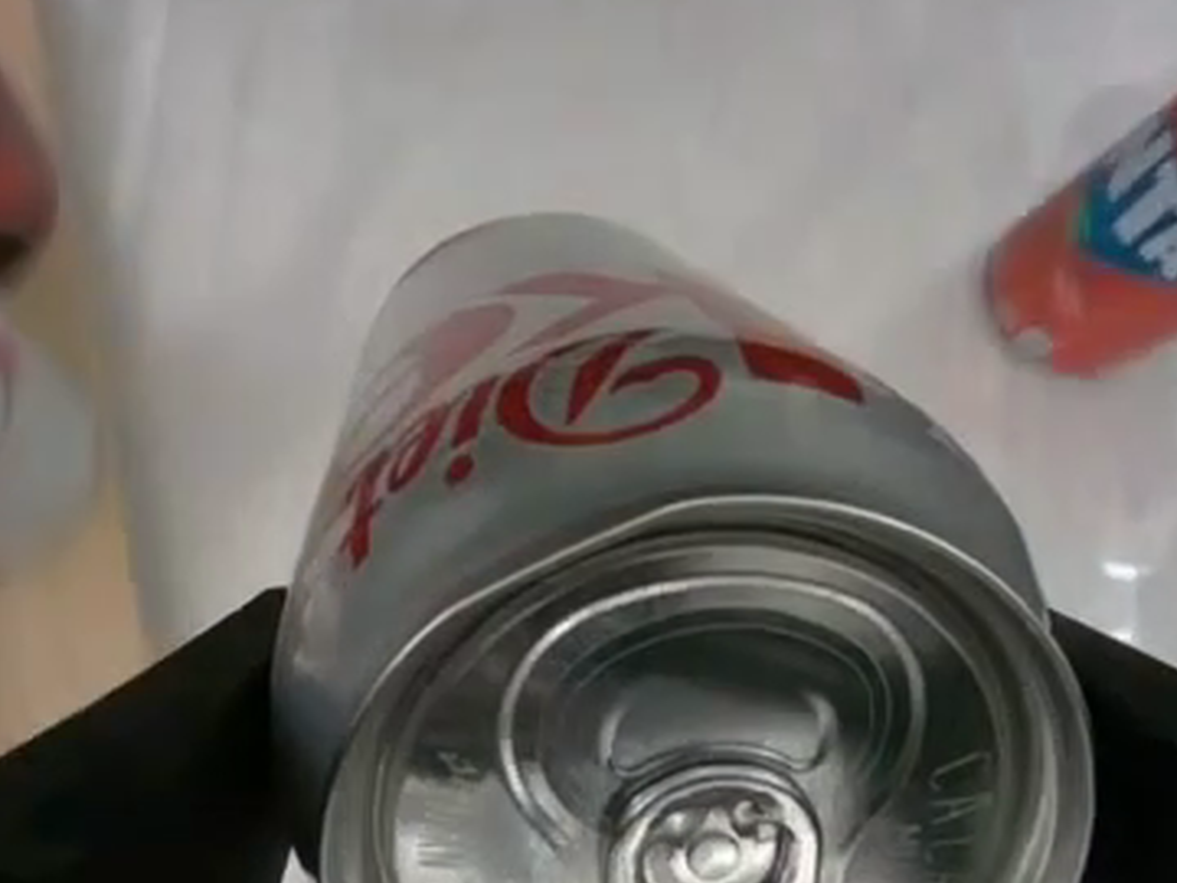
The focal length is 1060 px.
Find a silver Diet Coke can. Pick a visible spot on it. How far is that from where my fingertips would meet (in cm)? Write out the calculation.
Where the fingertips would meet: pixel (611, 635), depth ≈ 11.0 cm
Silver Diet Coke can: pixel (684, 603), depth ≈ 7.6 cm
Forward = object depth - fingertip depth = 7.6 - 11.0 = -3.4 cm
Right of the fingertips ≈ 0.2 cm
Down from the fingertips ≈ -0.8 cm
Straight-line distance = √(forward² + right² + down²) = √((-3.4)² + 0.2² + (-0.8)²) = 3.5 cm
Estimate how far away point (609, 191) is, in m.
0.389
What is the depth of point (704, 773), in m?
0.078
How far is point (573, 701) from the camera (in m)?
0.078
